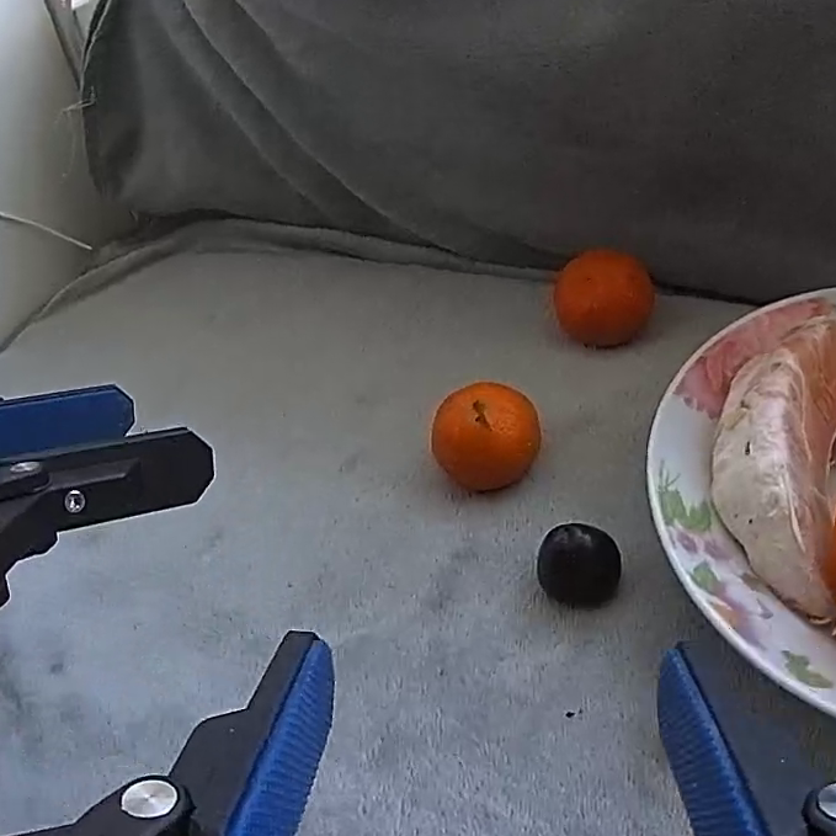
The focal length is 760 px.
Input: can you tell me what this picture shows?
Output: gripper jaws with blue pads are over a soft grey surface with two small orange citrus fruits, a dark round fruit and a flowery plate holding peeled citrus.
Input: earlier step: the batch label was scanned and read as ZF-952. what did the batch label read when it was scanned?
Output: ZF-952
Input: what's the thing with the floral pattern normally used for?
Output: it's a plate, normally used for holding or serving food.
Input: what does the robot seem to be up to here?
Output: probably picking up fruit
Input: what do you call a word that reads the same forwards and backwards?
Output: it's called a palindrome, like 'level'.
Input: Looking at the picture, what's the actual width of the dark plum at pixel <579, 565> in mm?
Output: 24 mm
